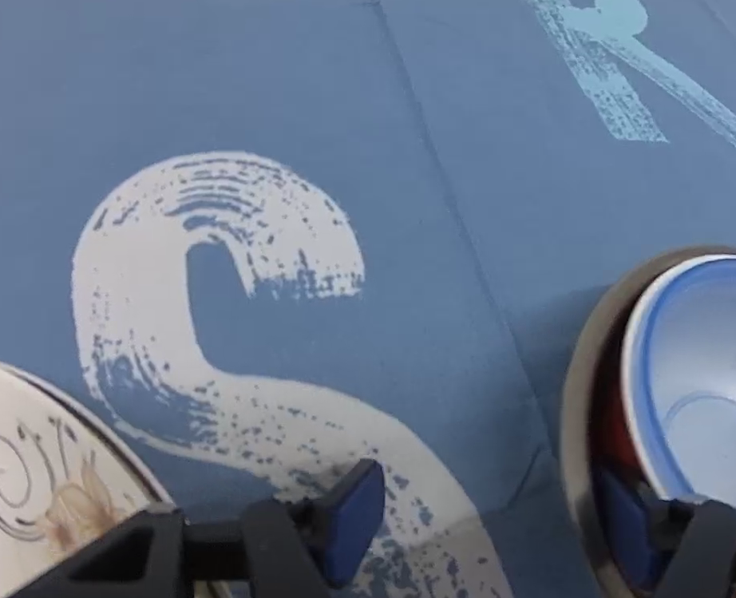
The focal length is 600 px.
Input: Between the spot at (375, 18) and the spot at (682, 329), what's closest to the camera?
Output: the spot at (682, 329)
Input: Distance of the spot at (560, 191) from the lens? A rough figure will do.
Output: 0.24 metres
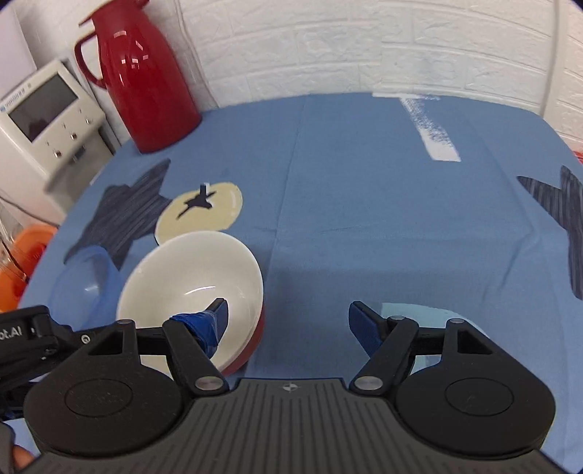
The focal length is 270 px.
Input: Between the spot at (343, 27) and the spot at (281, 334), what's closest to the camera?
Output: the spot at (281, 334)
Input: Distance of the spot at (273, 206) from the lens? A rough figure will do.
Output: 0.27 metres
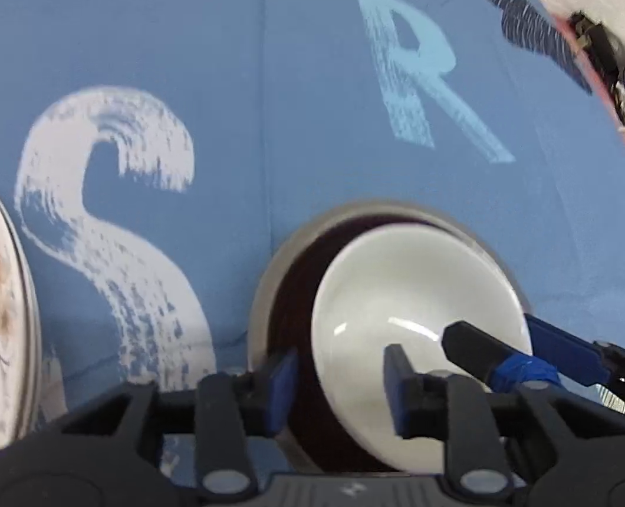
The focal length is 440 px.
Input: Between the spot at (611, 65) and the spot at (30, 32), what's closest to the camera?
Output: the spot at (30, 32)
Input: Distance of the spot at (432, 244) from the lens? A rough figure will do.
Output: 0.19 metres
